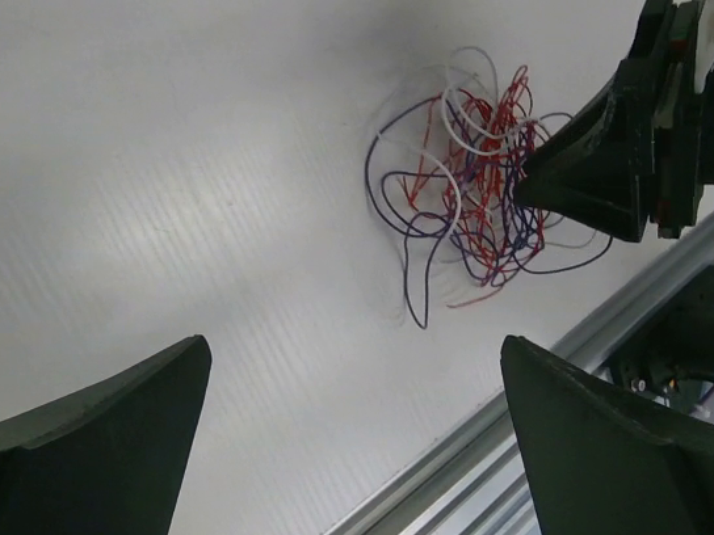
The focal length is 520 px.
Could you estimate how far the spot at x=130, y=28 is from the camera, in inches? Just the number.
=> 9.9
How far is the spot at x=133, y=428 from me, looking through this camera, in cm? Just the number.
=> 9.9
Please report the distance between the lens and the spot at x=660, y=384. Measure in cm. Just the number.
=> 48.7
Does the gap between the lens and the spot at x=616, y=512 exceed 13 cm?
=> no
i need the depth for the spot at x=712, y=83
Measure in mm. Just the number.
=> 222
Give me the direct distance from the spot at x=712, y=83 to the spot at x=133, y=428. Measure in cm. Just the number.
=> 25.7
